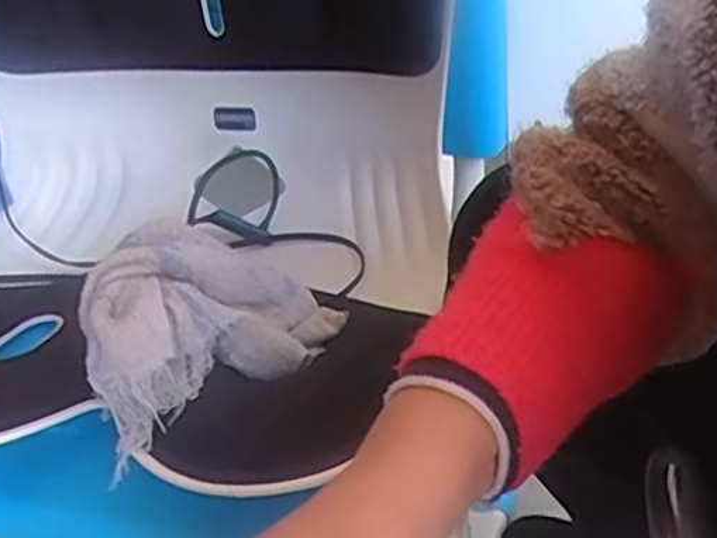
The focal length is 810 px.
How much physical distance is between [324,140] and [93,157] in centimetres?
20.3

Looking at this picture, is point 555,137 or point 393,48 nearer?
point 555,137

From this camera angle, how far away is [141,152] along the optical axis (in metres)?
0.708

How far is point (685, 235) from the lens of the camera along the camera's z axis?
32.3 cm

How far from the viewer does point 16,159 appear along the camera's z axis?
0.670 m

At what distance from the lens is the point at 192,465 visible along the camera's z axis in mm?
411

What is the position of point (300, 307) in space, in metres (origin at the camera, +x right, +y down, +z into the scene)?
(-0.038, 0.026, 0.538)

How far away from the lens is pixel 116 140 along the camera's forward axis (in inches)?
27.60

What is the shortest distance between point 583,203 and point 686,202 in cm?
4.2

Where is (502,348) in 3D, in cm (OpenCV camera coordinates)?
(5.2, 2.9, 29.4)

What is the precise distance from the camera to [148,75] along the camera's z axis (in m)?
0.674

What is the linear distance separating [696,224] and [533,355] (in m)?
0.090

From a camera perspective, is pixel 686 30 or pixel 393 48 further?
pixel 393 48

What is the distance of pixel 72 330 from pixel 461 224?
11.77 inches

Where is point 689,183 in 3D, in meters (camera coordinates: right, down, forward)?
(0.133, -0.034, 0.325)

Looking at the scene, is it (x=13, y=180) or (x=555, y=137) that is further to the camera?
(x=13, y=180)

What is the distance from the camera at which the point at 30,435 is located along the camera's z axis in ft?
1.523

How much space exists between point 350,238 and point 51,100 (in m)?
0.270

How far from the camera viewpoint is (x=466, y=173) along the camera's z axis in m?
0.678

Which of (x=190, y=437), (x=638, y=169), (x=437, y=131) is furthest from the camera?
(x=437, y=131)

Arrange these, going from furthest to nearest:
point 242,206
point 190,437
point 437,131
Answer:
1. point 242,206
2. point 437,131
3. point 190,437

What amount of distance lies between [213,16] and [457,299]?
16.13 inches

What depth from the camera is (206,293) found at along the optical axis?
489 millimetres
